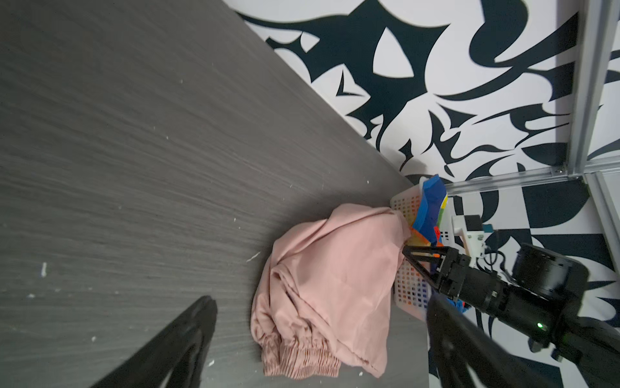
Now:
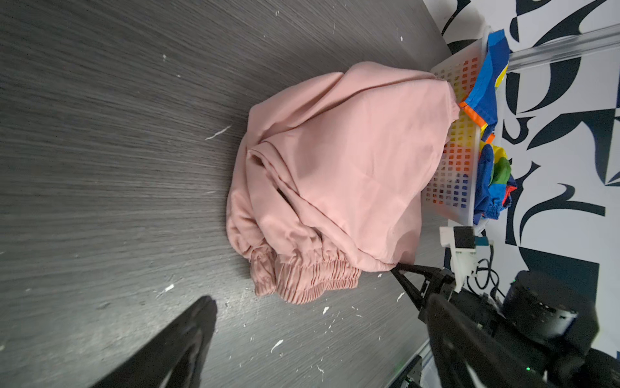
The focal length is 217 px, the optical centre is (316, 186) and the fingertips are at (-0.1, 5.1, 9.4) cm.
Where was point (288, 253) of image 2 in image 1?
[290, 337]
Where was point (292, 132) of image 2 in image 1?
[296, 256]
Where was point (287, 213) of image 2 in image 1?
[291, 309]
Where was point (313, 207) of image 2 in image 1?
[307, 304]
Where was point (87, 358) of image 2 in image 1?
out of view
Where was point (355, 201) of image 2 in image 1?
[334, 300]
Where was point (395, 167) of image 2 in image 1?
[362, 275]
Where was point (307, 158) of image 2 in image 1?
[304, 272]
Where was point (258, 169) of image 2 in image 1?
[277, 281]
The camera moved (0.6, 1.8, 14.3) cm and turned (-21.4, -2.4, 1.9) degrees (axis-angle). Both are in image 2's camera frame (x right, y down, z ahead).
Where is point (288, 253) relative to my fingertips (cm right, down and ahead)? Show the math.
Match in image 1: (290, 337)
Lens distortion: small, but non-square pixels can throw off triangulation
Estimated depth ~ 17.9 cm
Right of the camera ~ -2.3 cm
Down from the camera ~ 5.1 cm
Offset = (right, down, depth) - fingertips = (-2.3, 5.1, 17.9) - (-0.1, 5.1, 9.4) = (-2.2, 0.0, 8.5) cm
Between the fingers? no
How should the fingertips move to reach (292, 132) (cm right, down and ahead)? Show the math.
Match in image 1: (296, 256)
Lens distortion: small, but non-square pixels can throw off triangulation
Estimated depth ~ 19.2 cm
Right of the camera ~ -2.1 cm
Down from the camera ~ -4.5 cm
Offset = (right, down, depth) - fingertips = (-2.1, -4.5, 19.2) - (-0.1, 5.1, 9.4) = (-2.0, -9.6, 9.8) cm
Between the fingers? no
